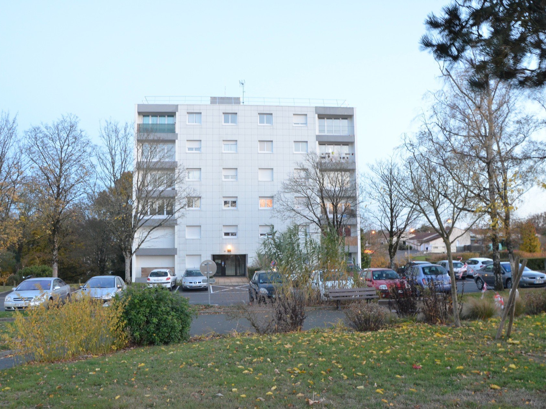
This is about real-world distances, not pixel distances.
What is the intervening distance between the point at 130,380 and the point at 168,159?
41285 millimetres

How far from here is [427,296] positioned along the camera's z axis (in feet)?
37.8

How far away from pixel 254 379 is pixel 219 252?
1573 inches

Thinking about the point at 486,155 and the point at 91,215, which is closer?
the point at 486,155

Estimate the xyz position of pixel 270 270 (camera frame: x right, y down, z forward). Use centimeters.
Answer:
(-12, 268, 1935)

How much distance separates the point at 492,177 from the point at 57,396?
1883cm

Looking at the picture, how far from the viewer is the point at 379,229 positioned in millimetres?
34909

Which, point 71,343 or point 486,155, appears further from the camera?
point 486,155

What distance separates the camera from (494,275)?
23.6m

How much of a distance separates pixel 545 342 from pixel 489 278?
799 inches

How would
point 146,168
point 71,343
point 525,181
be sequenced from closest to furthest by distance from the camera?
point 71,343 < point 525,181 < point 146,168

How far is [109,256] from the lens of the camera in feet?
154

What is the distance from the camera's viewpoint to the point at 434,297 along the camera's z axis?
1133 cm

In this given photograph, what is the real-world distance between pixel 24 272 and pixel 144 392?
39.4 meters

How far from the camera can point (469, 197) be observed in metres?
15.9

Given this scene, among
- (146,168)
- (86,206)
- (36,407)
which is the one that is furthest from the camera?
(86,206)

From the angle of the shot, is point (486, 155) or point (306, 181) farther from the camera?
point (306, 181)

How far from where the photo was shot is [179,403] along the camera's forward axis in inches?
210

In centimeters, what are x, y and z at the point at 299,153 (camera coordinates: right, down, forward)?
(261, -507, 4765)

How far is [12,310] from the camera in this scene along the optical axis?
19.9 metres

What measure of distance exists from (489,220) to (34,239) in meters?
40.3

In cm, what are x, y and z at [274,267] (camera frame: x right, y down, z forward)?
(8, 256, 1926)

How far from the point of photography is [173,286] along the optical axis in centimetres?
3823
